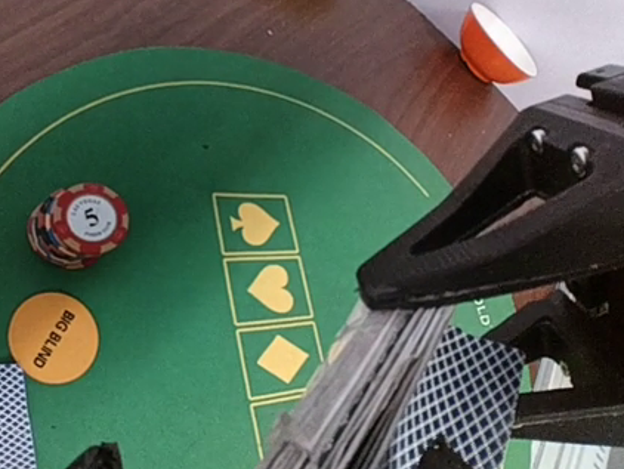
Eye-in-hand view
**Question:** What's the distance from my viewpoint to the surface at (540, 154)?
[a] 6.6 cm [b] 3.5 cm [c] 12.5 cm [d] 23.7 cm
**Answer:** [c]

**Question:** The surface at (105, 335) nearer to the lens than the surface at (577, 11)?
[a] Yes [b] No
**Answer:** [a]

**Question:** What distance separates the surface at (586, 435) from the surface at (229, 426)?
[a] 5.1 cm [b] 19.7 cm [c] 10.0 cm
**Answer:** [b]

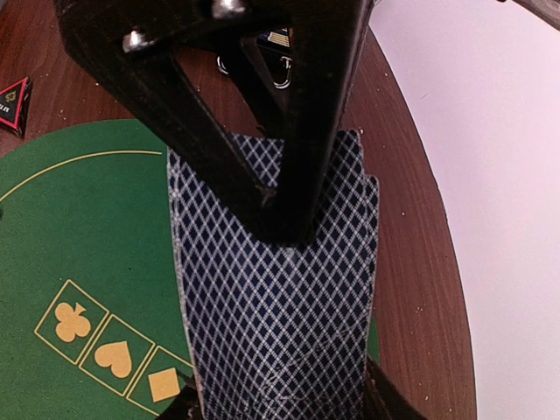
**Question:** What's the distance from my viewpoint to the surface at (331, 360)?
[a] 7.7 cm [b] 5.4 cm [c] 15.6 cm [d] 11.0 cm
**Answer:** [a]

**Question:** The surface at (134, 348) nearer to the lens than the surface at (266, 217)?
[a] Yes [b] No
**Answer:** [b]

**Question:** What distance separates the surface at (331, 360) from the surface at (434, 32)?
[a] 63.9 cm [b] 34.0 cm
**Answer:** [a]

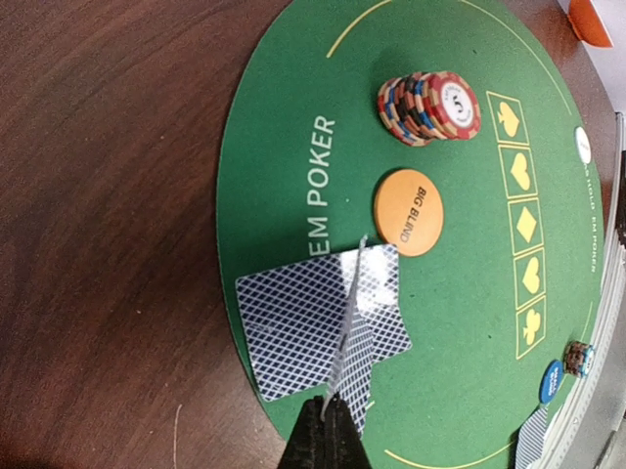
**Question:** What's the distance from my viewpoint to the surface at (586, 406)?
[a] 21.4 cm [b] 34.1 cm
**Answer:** [b]

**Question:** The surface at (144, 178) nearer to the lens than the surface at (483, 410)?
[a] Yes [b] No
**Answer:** [a]

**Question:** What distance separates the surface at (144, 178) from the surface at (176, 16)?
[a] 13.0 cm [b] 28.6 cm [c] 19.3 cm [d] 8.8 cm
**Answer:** [d]

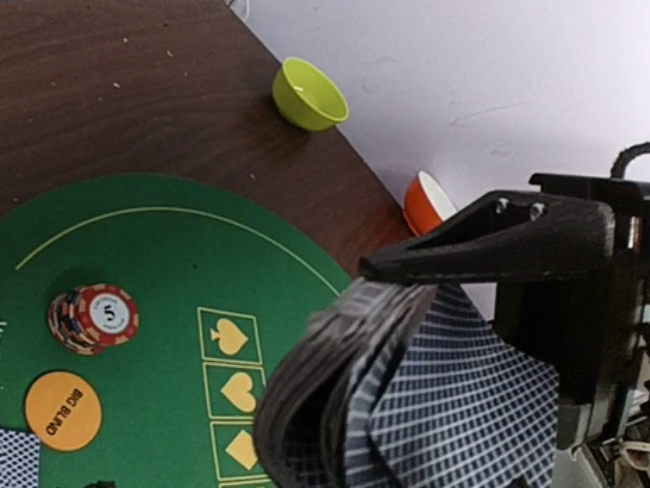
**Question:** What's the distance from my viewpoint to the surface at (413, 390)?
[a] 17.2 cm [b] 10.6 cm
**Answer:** [b]

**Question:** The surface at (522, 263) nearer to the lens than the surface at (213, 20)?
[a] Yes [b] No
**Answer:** [a]

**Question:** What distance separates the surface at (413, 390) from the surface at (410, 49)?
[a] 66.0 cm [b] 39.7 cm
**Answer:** [a]

